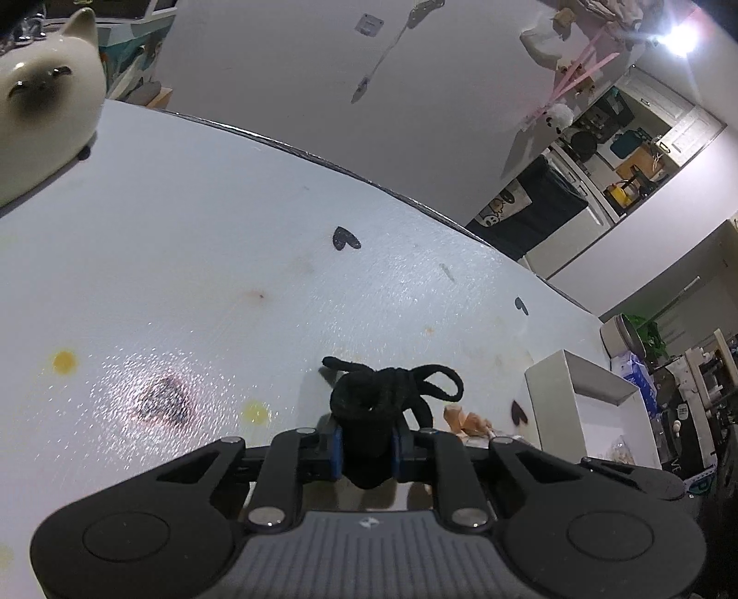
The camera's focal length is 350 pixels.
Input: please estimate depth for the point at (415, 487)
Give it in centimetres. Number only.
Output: 20.7
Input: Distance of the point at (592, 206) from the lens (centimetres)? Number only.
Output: 177.1
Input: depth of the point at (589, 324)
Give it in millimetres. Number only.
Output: 585
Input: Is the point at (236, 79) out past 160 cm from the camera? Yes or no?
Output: no
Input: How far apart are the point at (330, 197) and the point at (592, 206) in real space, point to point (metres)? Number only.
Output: 2.204
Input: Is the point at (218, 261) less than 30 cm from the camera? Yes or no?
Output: yes
